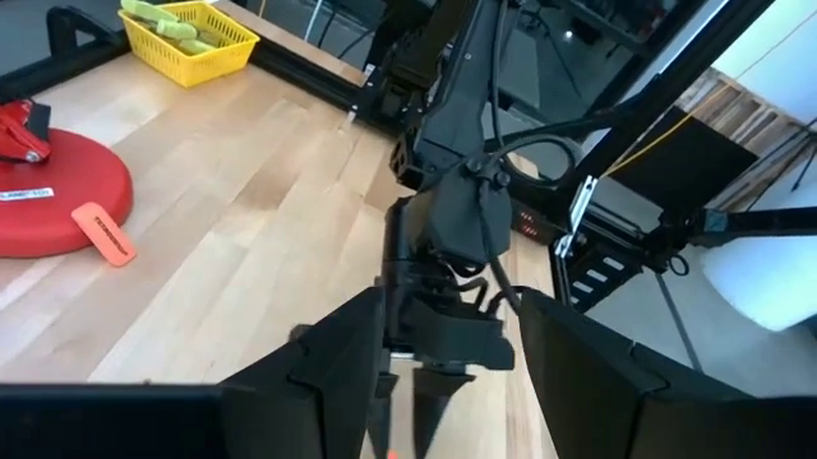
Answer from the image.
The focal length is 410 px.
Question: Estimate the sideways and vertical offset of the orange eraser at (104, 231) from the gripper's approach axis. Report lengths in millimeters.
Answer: 285 millimeters left, then 67 millimeters down

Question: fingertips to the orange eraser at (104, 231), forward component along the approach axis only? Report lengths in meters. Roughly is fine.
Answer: 0.25 meters

